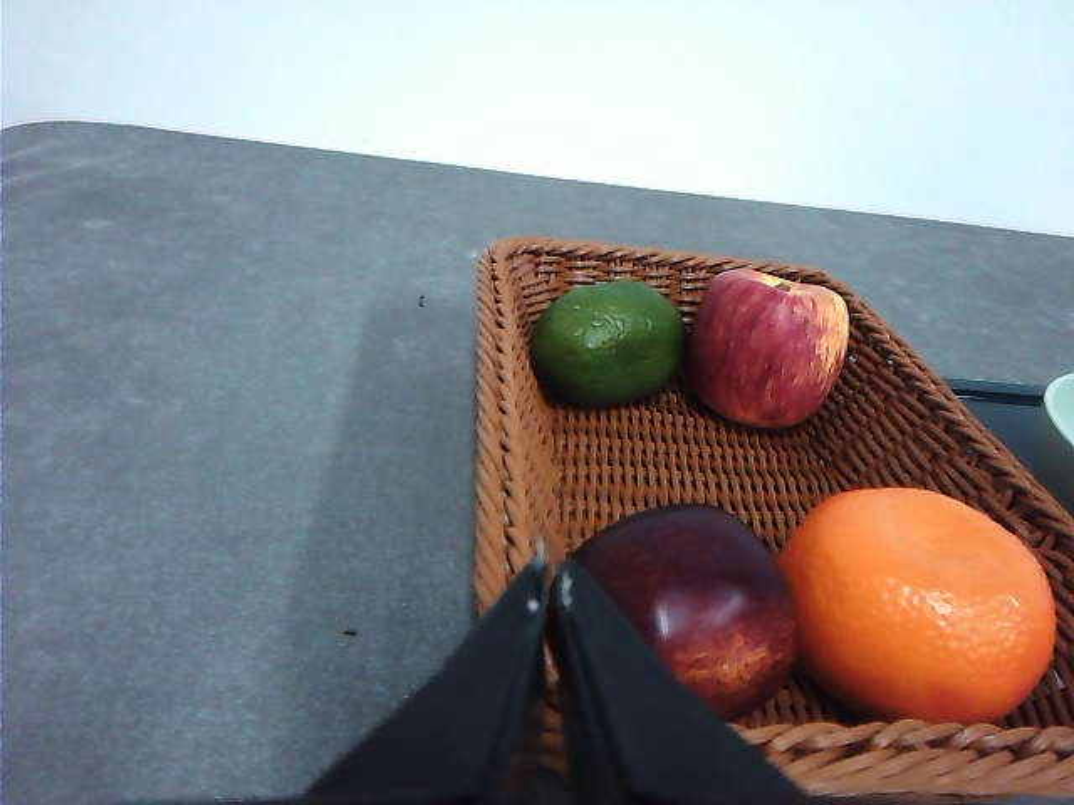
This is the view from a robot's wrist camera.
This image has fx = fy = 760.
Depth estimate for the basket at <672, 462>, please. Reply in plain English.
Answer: Depth: 34.1 cm.
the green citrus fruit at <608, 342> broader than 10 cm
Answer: no
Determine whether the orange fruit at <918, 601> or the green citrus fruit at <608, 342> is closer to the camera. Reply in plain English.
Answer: the orange fruit
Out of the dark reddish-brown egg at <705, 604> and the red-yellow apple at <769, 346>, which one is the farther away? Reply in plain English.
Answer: I think the red-yellow apple.
